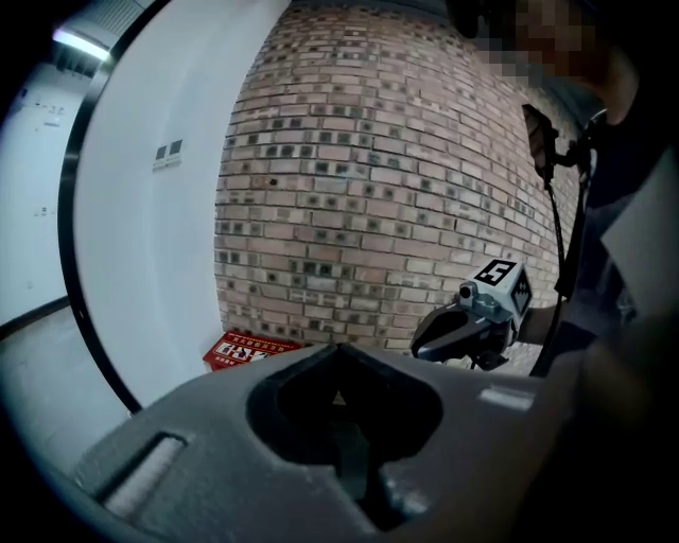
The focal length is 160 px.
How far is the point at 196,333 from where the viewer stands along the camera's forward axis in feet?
1.66

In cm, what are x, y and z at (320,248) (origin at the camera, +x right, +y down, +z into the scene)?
(-6.7, -7.3, 57.7)

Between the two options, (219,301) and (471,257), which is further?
(219,301)

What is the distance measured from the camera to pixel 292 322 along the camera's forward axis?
2.138ft

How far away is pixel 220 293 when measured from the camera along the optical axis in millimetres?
635

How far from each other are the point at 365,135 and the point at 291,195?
1.154 ft

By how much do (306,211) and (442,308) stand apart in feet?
1.66

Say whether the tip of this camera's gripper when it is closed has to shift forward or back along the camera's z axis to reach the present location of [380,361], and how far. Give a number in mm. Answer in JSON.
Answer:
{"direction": "back", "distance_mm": 40}

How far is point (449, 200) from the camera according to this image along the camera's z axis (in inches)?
20.49

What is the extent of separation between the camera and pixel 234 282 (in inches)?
24.38

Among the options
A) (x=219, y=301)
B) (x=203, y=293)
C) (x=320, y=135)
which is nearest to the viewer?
(x=320, y=135)

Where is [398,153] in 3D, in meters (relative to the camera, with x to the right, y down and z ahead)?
(0.214, -0.421, 0.490)

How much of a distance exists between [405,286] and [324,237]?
0.37m

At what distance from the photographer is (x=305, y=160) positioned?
1.660ft

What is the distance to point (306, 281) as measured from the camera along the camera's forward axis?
607 mm

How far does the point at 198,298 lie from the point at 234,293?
0.15 meters

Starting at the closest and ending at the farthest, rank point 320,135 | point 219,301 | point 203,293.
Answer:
point 320,135
point 203,293
point 219,301

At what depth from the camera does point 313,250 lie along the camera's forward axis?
0.58 metres

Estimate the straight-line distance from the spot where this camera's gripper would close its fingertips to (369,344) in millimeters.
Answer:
636

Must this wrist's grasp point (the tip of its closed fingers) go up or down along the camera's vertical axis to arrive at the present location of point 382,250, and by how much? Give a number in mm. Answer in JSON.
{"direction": "up", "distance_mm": 119}

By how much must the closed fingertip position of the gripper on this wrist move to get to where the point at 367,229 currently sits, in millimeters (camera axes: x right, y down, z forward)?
(92, -193, 446)

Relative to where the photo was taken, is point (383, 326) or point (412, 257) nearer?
point (412, 257)

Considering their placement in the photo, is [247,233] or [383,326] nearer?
[247,233]

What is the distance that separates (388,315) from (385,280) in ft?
0.51

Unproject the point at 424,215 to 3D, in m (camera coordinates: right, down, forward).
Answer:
(0.317, -0.197, 0.538)

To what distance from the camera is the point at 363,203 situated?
0.54 meters

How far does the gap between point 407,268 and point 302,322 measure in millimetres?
480
